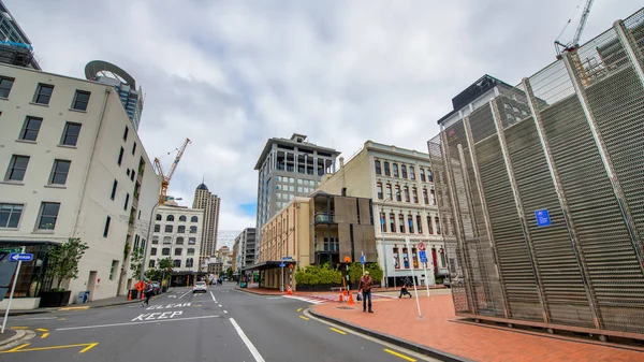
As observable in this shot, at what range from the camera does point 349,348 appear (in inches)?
265

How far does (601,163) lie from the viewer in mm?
6309

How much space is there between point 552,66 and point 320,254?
29.5 m

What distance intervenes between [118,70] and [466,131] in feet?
304

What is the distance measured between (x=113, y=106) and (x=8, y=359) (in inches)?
932

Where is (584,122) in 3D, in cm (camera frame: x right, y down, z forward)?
(643, -142, 670)

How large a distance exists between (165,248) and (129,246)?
1660 inches

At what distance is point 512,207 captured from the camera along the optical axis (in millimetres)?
8203

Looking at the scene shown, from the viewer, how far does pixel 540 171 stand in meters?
7.55

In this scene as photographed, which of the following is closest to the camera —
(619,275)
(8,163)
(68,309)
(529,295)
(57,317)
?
(619,275)

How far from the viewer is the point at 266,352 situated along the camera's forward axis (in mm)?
6316

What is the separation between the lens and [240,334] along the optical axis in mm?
8453

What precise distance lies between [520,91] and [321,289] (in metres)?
28.5

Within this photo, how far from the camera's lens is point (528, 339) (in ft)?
21.2

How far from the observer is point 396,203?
3744 cm

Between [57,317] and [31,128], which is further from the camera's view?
[31,128]

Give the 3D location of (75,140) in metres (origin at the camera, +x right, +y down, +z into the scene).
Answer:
(-19.69, -3.26, 21.84)

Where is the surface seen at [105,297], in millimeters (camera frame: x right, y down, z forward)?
(-20384, 10926, 25750)

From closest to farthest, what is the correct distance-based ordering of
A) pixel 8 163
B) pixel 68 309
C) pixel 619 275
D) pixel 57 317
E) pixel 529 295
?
pixel 619 275 → pixel 529 295 → pixel 57 317 → pixel 68 309 → pixel 8 163

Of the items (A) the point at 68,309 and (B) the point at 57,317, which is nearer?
(B) the point at 57,317

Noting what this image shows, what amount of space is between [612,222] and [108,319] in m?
18.1

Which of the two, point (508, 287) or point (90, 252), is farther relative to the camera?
point (90, 252)

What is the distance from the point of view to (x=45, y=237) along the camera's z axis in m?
18.9
